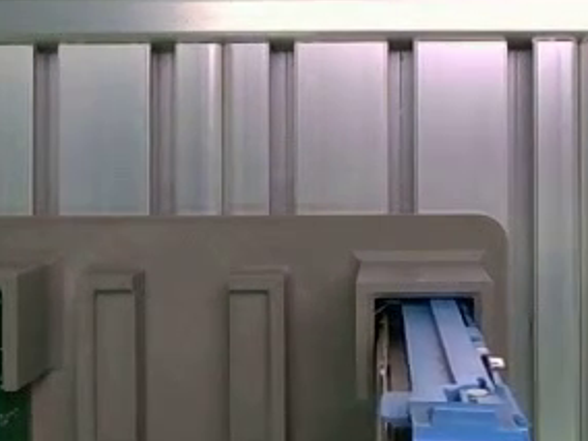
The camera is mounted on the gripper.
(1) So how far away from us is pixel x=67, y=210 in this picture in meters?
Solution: Approx. 0.282 m
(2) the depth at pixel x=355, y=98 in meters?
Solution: Approx. 0.268 m
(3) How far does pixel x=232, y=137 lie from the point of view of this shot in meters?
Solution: Approx. 0.274 m
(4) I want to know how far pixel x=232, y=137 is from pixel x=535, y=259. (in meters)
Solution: Approx. 0.108 m
